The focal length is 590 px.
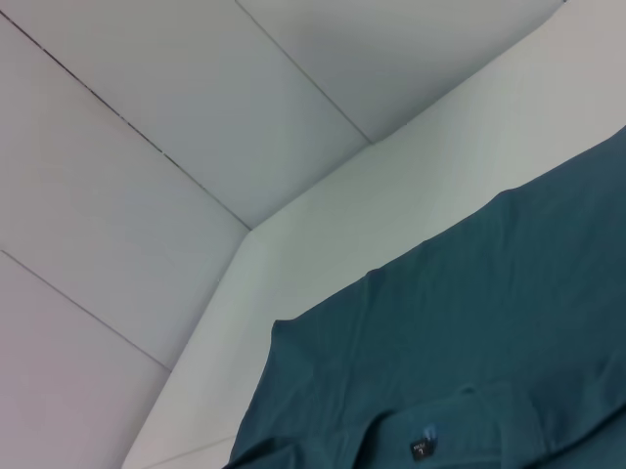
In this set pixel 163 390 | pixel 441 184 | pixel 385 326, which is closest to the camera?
pixel 385 326

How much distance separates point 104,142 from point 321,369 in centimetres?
68.9

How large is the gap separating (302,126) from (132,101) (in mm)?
325

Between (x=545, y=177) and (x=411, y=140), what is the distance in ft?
1.242

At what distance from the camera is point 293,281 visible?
0.899 m

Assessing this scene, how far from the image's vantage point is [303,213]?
110.6cm

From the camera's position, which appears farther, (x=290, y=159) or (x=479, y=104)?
(x=290, y=159)

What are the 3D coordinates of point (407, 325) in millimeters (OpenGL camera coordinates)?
(88, -88, -585)

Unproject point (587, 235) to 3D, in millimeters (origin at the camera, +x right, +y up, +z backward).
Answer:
(216, 1, -481)

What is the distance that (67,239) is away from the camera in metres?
1.004

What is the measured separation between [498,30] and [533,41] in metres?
0.065

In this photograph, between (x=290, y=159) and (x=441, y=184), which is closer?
(x=441, y=184)

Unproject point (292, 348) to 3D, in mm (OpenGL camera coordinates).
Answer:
(-32, -139, -742)

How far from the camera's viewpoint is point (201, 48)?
1.016 m

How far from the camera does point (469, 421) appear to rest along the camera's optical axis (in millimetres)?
433

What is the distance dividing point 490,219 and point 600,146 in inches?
4.71

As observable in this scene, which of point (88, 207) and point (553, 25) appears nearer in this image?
point (553, 25)

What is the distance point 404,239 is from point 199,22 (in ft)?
1.768

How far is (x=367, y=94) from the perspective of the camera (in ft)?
3.303

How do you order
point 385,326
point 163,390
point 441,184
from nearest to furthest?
point 385,326 → point 441,184 → point 163,390

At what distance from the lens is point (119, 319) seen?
3.339 ft

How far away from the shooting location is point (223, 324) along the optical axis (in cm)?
101.5

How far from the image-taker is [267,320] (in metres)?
0.871
